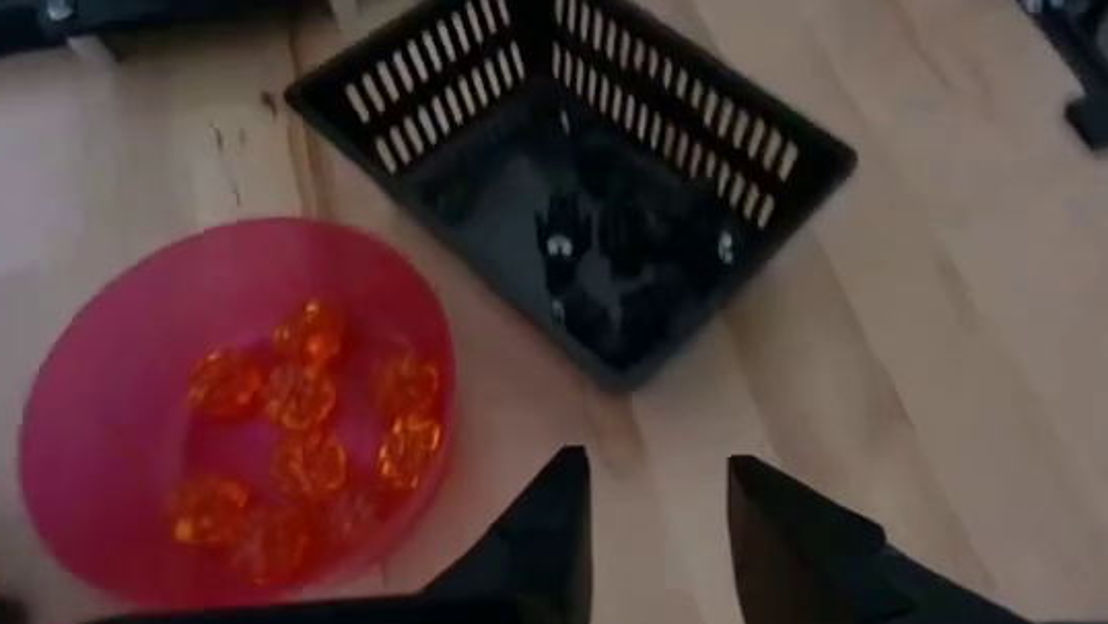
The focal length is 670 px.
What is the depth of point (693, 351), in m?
0.239
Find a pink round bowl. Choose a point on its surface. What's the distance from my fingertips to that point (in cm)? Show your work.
Where the fingertips would meet: at (698, 489), depth ≈ 11.0 cm
Pink round bowl: at (97, 410), depth ≈ 19.6 cm
Forward = object depth − fingertip depth = 19.6 − 11.0 = 8.6 cm
Right of the fingertips ≈ -17.0 cm
Down from the fingertips ≈ -0.8 cm
Distance = √(forward² + right² + down²) = √(8.6² + (-17.0)² + (-0.8)²) = 19.1 cm
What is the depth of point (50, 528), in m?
0.172
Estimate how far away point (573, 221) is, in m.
0.253
